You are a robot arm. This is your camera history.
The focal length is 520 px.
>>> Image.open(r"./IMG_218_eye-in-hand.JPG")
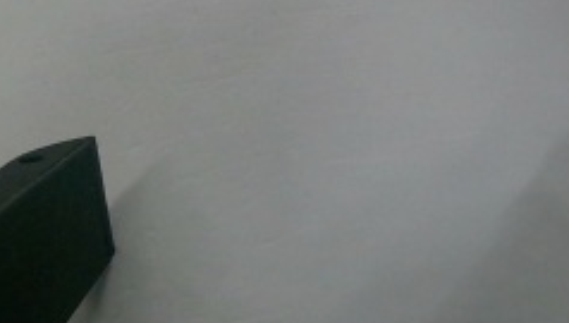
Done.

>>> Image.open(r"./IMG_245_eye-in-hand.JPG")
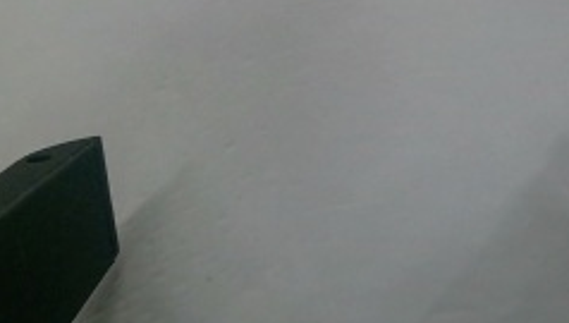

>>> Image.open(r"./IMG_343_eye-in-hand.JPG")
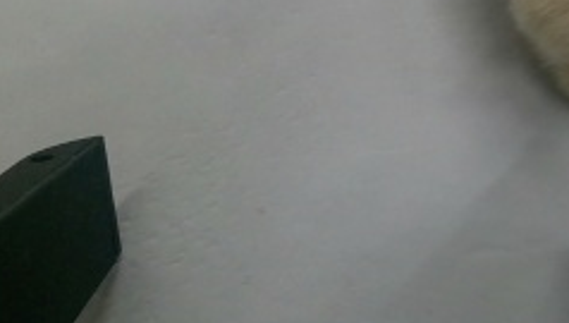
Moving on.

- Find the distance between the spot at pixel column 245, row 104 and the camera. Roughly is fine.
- The depth is 11 cm.
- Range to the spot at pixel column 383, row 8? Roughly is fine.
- Maybe 13 cm.
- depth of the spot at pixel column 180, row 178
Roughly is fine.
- Close to 11 cm.
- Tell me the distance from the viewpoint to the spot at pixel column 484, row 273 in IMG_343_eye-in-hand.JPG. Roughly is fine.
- 10 cm, roughly.
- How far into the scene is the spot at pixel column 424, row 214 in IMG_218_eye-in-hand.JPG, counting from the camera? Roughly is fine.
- The depth is 10 cm.
